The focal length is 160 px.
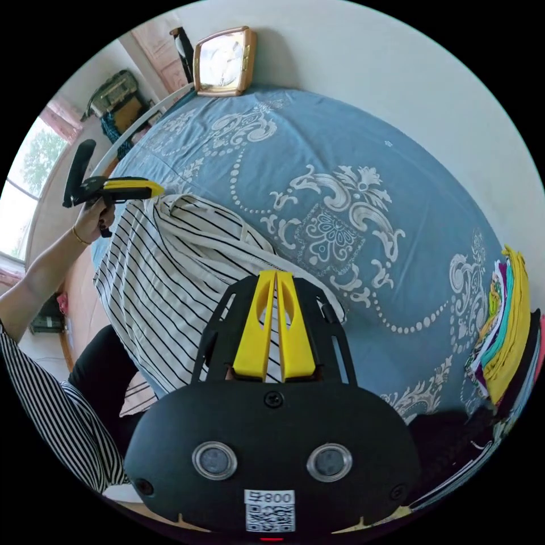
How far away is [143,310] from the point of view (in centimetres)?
34.0

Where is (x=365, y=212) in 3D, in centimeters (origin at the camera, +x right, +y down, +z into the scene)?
(20.6, -14.5, 30.7)

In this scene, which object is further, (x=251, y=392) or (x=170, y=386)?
(x=170, y=386)

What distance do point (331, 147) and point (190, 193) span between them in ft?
1.387

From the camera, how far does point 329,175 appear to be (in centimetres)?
32.8

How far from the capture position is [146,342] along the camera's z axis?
0.322 metres

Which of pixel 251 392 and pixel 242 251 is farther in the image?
pixel 242 251

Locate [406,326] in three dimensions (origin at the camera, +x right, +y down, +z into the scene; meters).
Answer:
(0.285, 0.109, 0.260)

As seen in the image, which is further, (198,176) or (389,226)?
(198,176)

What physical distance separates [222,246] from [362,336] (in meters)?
0.347

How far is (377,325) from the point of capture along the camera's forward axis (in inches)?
10.76

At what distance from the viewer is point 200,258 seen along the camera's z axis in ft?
1.089

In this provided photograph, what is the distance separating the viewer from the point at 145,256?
362 millimetres

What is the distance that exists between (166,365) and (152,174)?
67.3 centimetres

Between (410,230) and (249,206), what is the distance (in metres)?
0.391

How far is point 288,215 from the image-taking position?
33.3cm

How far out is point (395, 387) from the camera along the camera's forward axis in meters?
0.238

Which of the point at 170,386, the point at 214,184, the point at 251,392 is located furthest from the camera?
the point at 214,184

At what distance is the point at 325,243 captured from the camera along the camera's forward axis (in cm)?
31.4

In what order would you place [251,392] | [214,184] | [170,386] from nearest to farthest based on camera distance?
[251,392], [170,386], [214,184]

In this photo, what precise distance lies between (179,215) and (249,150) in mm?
277

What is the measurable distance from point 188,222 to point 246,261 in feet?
0.649

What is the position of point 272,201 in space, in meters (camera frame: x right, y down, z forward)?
(-0.006, -0.173, 0.343)
